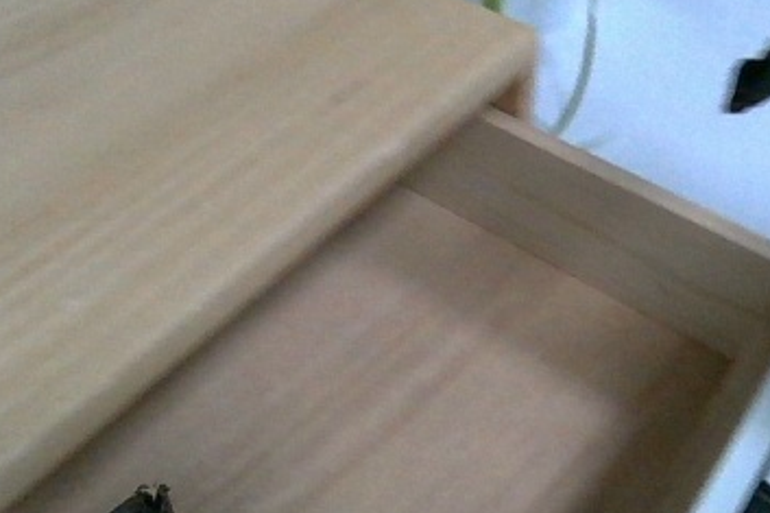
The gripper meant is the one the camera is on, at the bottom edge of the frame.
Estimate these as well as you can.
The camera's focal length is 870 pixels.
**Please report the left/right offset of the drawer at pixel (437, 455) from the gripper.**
0.6cm to the left

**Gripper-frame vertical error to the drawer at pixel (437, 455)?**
11.5cm down

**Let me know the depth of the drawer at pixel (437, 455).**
29.0cm

